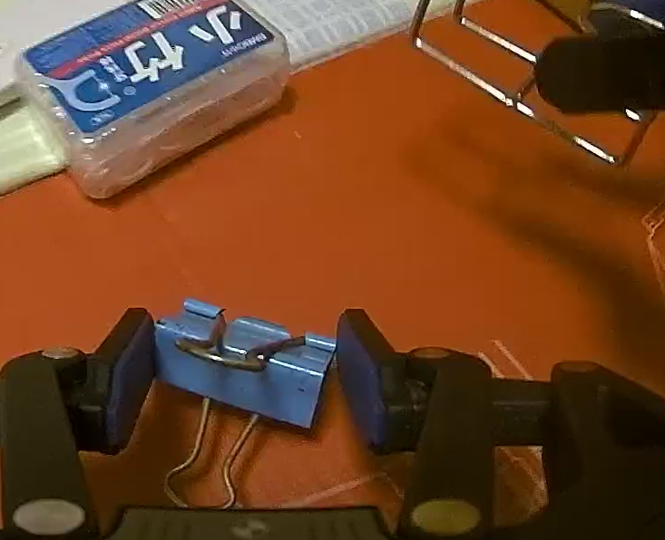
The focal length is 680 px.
Can you tell me which is farther away, point [533, 475] or point [79, 33]?
Answer:
Point [79, 33].
Can you tell me which is farther away, point [259, 477] or point [142, 218]?
Answer:
Point [142, 218].
Can you tell me which is farther away, point [286, 28] or point [12, 173]?
Answer:
Point [286, 28].
Next, the distance between point [259, 477] and point [14, 280]. I need it in m.
Answer:
About 0.095 m.
